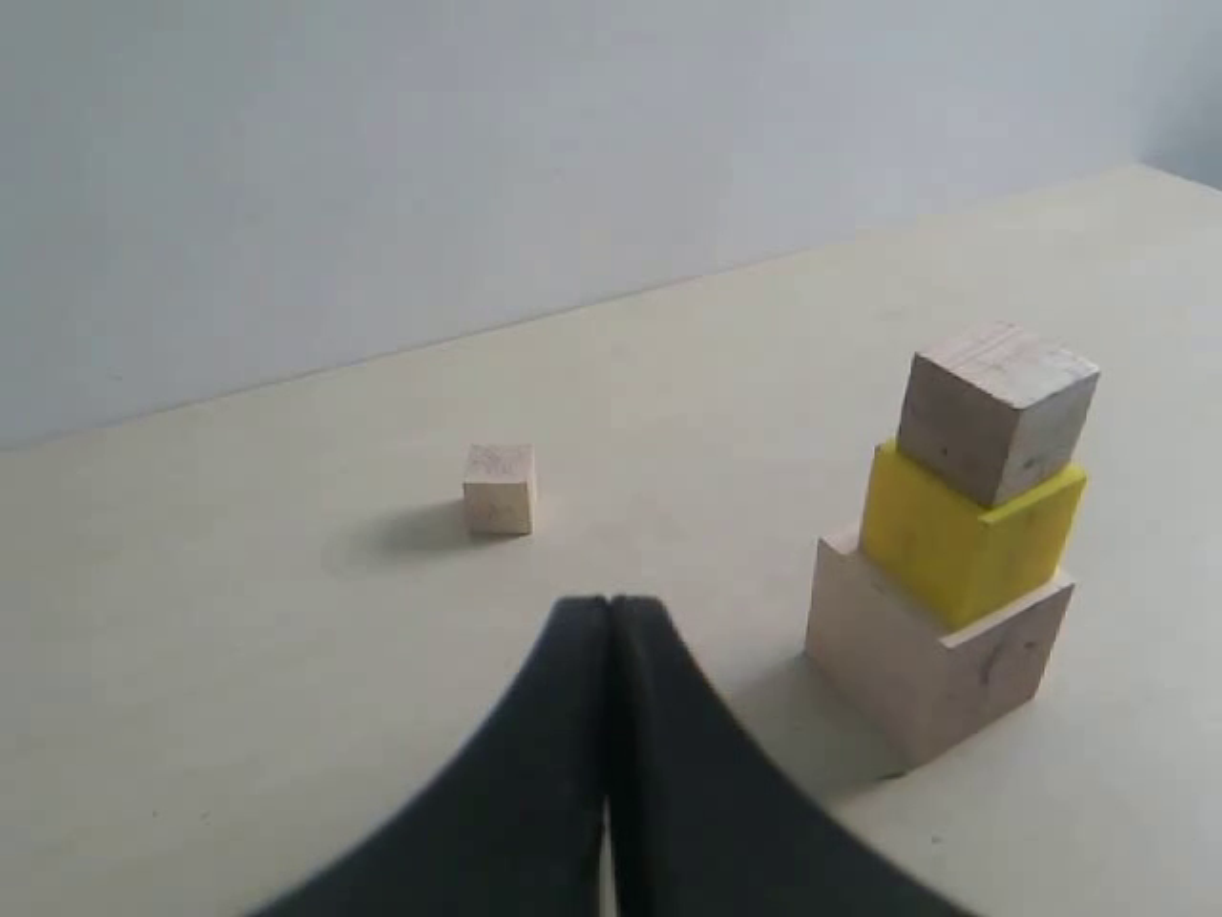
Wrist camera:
How far does the tiny cube at pixel (499,482) sit from the large cube at pixel (930,686)? Tell me briefly.
Just about 0.260 meters.

Width of the tiny cube at pixel (499,482) please. Answer in a sentence.
I'd put it at 0.042 meters.

Quick one: depth of the yellow cube at pixel (961,554)? Tell me briefly.
Roughly 0.379 meters.

